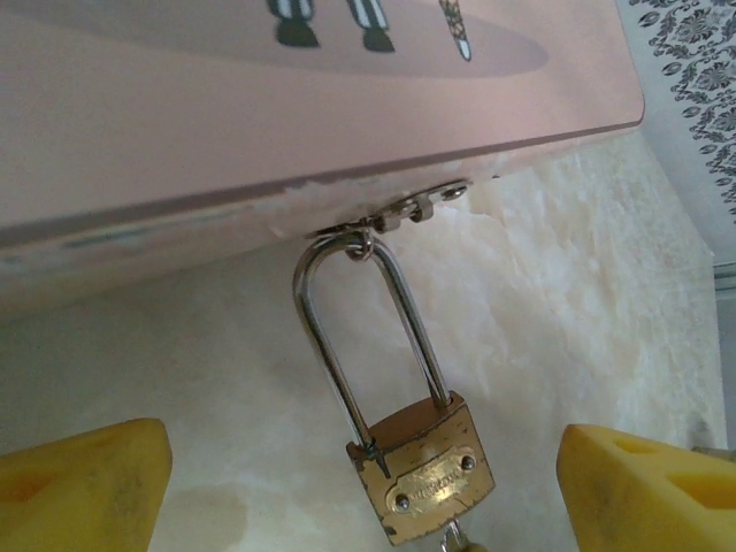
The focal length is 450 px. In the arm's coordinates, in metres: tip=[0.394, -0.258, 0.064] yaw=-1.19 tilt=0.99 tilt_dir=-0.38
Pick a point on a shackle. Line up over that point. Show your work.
Shackle: pixel (359, 244)
Going straight down, the gripper lands at: (239, 421)
Gap right in the picture ≈ -0.003 m
Gap up in the picture ≈ 0.042 m
Picture right, in the arm's axes = (cos(yaw), sin(yaw)) = (cos(-1.19), sin(-1.19)) = (0.372, -0.928)
Picture up, in the arm's axes = (-sin(yaw), cos(yaw)) = (0.928, 0.372)
Move = gap right × picture right + gap up × picture up = -0.003 × (0.372, -0.928) + 0.042 × (0.928, 0.372) = (0.038, 0.018) m
New position = tip + move = (0.394, -0.258) + (0.038, 0.018) = (0.432, -0.240) m
Length of the move = √(0.038² + 0.018²) = 0.042 m
Lined up before the move (within 0.02 m)? 0.042 ≥ 0.02, so no
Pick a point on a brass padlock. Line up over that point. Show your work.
Brass padlock: pixel (420, 462)
Going straight down, the gripper lands at: (239, 421)
Gap right in the picture ≈ 0.019 m
Gap up in the picture ≈ -0.007 m
Picture right, in the arm's axes = (cos(yaw), sin(yaw)) = (cos(-1.19), sin(-1.19)) = (0.372, -0.928)
Picture up, in the arm's axes = (-sin(yaw), cos(yaw)) = (0.928, 0.372)
Move = gap right × picture right + gap up × picture up = 0.019 × (0.372, -0.928) + (-0.007) × (0.928, 0.372) = (0.001, -0.020) m
New position = tip + move = (0.394, -0.258) + (0.001, -0.020) = (0.395, -0.278) m
Length of the move = √(0.001² + (-0.020)²) = 0.02002 m
Lined up before the move (within 0.02 m)? 0.02002 ≥ 0.02, so no
